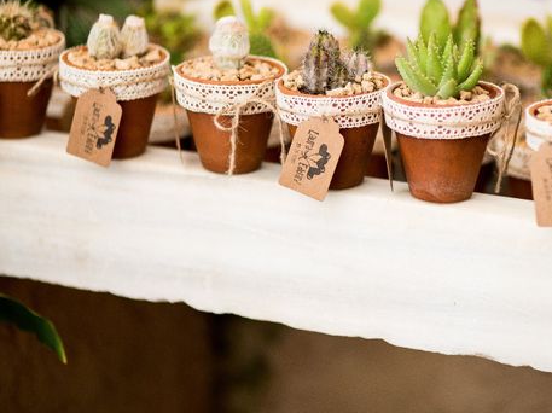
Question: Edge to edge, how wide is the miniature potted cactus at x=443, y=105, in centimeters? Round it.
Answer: approximately 6 cm

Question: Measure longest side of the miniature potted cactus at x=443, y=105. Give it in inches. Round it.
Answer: approximately 4 in

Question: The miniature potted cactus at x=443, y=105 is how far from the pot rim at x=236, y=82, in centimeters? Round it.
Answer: approximately 13 cm

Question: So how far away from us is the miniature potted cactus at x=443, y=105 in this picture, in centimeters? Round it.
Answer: approximately 85 cm

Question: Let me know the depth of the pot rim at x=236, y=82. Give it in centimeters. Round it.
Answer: approximately 90 cm

